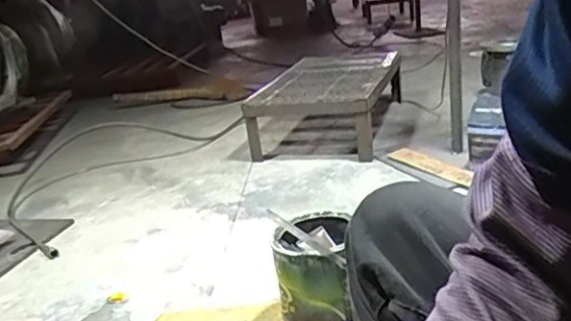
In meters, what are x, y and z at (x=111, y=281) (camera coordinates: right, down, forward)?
(-0.358, 0.249, 1.191)

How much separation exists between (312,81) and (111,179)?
28.09 inches

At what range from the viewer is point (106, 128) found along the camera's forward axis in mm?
1968

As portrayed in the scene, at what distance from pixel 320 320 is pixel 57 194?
1082mm

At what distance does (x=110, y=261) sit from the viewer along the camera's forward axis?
127.4cm

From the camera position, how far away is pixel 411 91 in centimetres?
225.2

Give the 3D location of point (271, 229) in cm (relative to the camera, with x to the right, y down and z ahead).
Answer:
(-3.3, 16.1, 135.6)

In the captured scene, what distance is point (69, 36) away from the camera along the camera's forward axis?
2502 millimetres

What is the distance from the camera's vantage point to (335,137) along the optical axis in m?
1.906

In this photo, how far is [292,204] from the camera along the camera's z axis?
151.2 cm

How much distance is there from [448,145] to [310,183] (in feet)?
1.425

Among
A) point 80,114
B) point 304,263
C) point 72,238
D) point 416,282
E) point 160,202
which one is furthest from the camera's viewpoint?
point 80,114

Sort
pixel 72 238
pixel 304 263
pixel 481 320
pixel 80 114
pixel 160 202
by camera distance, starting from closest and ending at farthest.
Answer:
pixel 481 320
pixel 304 263
pixel 72 238
pixel 160 202
pixel 80 114

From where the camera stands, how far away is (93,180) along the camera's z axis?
181.8 cm

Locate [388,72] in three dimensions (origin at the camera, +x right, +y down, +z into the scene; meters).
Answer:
(0.342, -0.291, 1.910)

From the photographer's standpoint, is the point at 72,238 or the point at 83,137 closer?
the point at 72,238

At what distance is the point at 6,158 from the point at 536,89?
1.941m

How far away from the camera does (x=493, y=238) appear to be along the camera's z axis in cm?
31.2

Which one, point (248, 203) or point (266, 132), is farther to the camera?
point (266, 132)

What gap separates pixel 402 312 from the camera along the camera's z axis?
15.85 inches

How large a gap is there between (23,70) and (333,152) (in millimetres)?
1183

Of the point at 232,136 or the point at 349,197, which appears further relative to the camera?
the point at 232,136

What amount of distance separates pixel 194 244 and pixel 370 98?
67.1 centimetres
